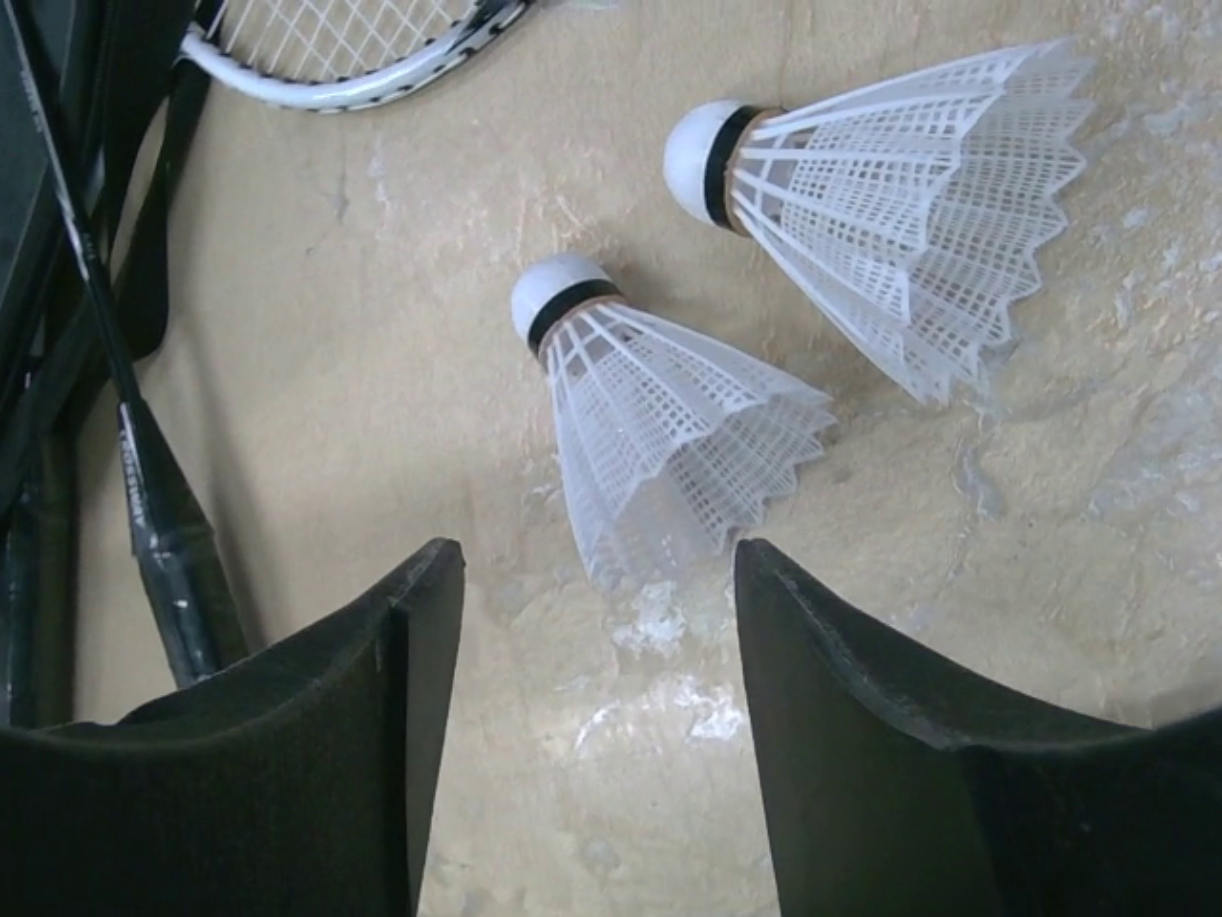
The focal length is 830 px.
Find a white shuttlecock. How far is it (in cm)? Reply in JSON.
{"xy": [690, 425], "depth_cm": 16.3}
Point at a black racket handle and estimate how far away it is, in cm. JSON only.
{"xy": [172, 535], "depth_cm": 26.9}
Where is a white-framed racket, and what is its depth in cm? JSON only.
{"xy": [319, 56], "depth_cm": 23.8}
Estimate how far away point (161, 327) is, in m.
0.290
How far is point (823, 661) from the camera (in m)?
0.090
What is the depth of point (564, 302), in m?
0.193
